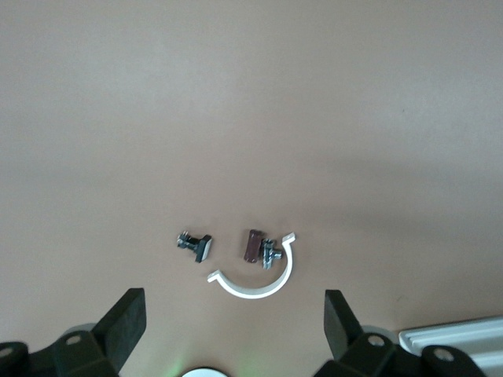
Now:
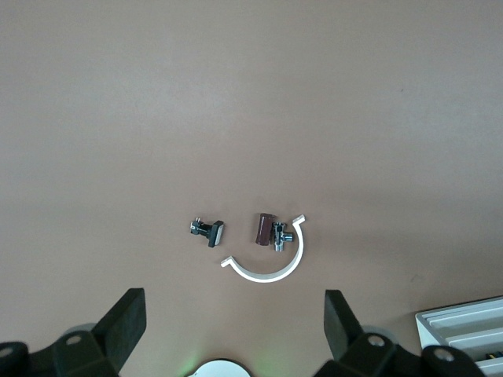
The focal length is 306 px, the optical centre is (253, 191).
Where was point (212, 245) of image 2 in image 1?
[199, 260]
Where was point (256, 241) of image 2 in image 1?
[244, 257]
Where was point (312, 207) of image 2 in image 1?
[303, 226]
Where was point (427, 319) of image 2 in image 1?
[410, 338]
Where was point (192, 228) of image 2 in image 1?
[180, 241]
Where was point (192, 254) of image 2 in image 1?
[178, 266]
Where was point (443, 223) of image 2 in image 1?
[434, 247]
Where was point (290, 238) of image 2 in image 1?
[279, 255]
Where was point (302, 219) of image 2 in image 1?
[293, 238]
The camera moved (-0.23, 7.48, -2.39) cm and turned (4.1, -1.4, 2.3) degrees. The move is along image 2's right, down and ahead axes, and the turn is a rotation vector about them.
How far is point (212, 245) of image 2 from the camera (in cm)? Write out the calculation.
In image 1: (199, 260)
Lens distortion: small
With the camera's turn undone = (199, 260) rotated by (-4.1, 1.4, -2.3) degrees = (209, 285)
Parallax in y = 285 - 245 = 40 px
Pixels from centre = 285 - 191 = 94 px
Depth = (focal length * move down - pixels from centre * move ahead) / parallax = (306 * 7.48 - 94 * (-2.39)) / 40 = (2288.88 - (-224.66)) / 40 = 2513.54 / 40 = 62.8 cm
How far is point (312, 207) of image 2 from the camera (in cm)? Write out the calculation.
In image 1: (303, 226)
Lens distortion: small
With the camera's turn undone = (303, 226) rotated by (-4.1, 1.4, -2.3) degrees = (313, 246)
Parallax in y = 246 - 207 = 39 px
Pixels from centre = 246 - 191 = 55 px
Depth = (focal length * move down - pixels from centre * move ahead) / parallax = (306 * 7.48 - 55 * (-2.39)) / 39 = (2288.88 - (-131.45)) / 39 = 2420.33 / 39 = 62.1 cm
